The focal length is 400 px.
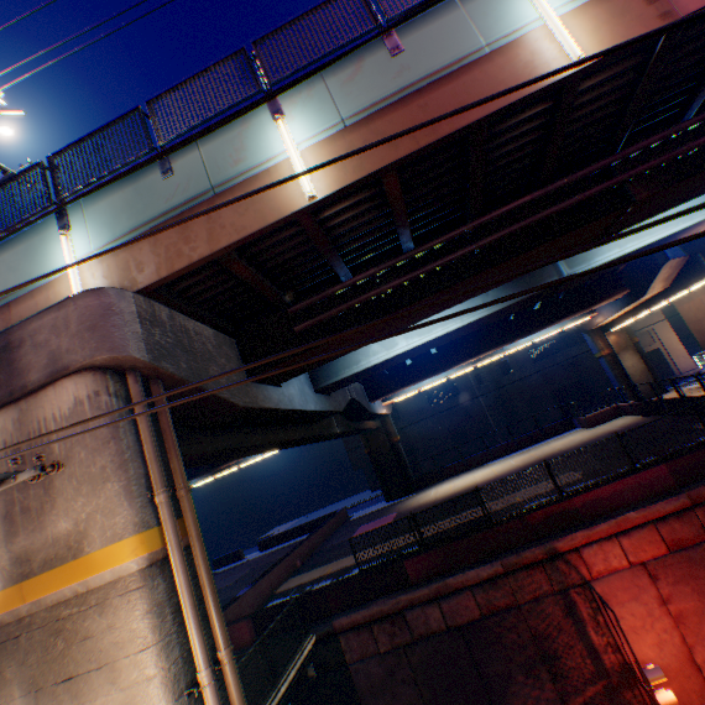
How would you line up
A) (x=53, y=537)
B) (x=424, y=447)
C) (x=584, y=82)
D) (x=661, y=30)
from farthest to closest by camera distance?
(x=424, y=447) > (x=584, y=82) > (x=53, y=537) > (x=661, y=30)

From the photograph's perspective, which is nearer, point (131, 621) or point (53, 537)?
point (131, 621)

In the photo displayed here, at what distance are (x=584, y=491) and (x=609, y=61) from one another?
1191 cm

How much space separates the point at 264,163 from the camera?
750 centimetres

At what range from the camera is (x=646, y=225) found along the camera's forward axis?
2.45m

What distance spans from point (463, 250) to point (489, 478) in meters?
21.6

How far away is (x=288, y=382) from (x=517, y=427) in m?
39.6

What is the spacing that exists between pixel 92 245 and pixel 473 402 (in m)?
42.4

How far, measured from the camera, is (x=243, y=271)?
27.4 feet

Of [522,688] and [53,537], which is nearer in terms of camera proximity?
[53,537]

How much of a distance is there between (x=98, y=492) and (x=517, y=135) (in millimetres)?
9911

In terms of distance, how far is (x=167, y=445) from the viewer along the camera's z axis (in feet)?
24.2

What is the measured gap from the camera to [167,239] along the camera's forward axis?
7758mm

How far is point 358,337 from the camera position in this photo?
1094 cm

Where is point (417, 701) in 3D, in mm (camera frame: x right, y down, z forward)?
(2107, 11157, 12972)

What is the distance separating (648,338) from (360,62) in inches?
1879

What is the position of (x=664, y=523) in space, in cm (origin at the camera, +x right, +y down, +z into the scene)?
(962, 525, 1203)

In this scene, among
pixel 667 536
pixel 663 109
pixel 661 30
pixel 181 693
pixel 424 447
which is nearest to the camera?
pixel 661 30

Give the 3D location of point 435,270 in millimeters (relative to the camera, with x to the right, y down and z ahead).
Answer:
(2138, -2101, 9926)

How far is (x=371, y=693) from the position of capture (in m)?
13.3

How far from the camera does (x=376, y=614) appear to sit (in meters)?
13.5

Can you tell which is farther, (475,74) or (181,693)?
(475,74)

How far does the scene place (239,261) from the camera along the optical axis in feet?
26.3
